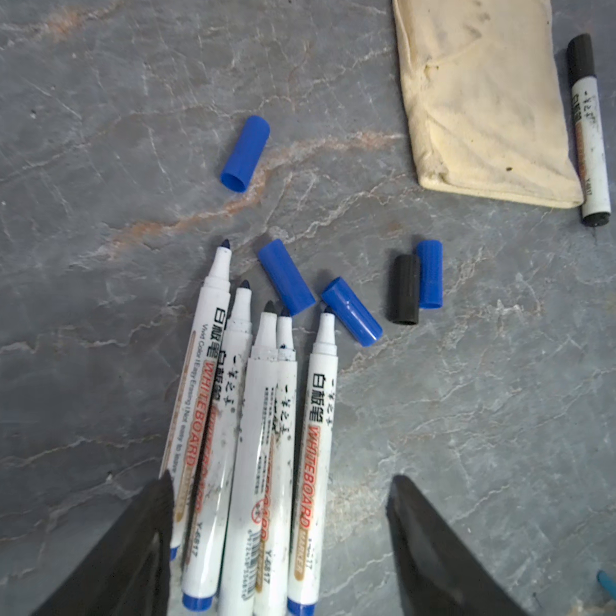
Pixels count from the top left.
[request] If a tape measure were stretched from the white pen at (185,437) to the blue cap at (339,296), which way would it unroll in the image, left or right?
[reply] right
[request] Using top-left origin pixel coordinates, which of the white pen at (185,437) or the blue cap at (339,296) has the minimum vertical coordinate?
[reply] the blue cap
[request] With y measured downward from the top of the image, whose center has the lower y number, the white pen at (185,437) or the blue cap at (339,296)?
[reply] the blue cap
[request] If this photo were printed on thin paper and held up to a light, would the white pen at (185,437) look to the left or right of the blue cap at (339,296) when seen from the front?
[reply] left
